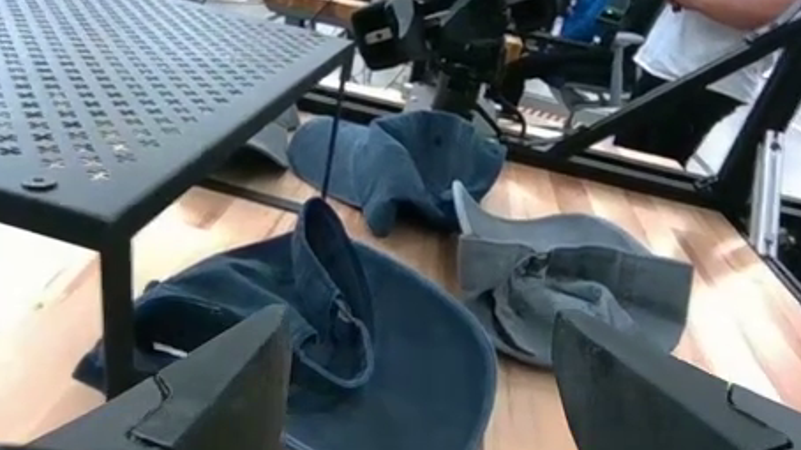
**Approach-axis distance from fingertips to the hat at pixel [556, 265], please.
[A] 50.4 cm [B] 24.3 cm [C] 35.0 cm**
C

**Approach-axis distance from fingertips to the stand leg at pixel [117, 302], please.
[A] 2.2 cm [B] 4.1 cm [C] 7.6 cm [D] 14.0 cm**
C

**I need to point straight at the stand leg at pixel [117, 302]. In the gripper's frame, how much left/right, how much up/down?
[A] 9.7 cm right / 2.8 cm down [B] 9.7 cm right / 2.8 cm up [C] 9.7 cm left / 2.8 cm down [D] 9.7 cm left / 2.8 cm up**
C

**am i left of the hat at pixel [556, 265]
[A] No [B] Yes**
B

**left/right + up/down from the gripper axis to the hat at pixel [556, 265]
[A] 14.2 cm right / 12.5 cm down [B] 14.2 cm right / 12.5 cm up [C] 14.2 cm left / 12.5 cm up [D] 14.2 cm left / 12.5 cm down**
A

